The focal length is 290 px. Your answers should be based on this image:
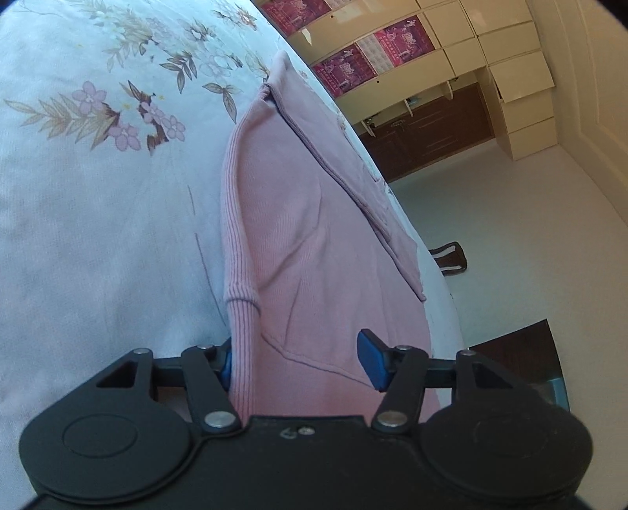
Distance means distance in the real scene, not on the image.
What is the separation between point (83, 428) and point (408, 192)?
3.862 meters

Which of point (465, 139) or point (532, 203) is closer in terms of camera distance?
point (532, 203)

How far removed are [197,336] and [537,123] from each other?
3752 millimetres

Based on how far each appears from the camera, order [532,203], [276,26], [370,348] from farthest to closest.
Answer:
[532,203] → [276,26] → [370,348]

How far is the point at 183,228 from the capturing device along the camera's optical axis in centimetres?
14.4

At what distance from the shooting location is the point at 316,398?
181 millimetres

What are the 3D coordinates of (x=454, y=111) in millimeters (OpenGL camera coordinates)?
(1720, 1821, -2760)

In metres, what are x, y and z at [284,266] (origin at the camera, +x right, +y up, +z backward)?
(-0.016, 0.000, -0.208)

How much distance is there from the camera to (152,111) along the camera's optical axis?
145mm

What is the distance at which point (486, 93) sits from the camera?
93.67 inches

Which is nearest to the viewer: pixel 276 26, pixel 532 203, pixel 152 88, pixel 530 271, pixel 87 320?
pixel 87 320

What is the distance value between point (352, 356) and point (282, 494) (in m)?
0.208

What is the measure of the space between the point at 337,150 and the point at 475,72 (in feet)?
10.580

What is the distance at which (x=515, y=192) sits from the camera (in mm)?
2527

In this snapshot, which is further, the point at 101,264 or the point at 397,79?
the point at 397,79

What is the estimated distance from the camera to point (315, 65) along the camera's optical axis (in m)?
2.128

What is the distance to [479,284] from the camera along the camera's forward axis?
237.8 centimetres

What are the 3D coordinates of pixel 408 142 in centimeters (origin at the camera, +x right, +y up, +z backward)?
(123.6, 151.8, -318.8)

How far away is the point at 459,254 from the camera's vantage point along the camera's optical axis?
8.623ft

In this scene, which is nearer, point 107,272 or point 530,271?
point 107,272

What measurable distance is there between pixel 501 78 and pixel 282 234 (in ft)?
10.263

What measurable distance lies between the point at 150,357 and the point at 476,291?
9.154 ft

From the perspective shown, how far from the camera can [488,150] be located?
3.022 m
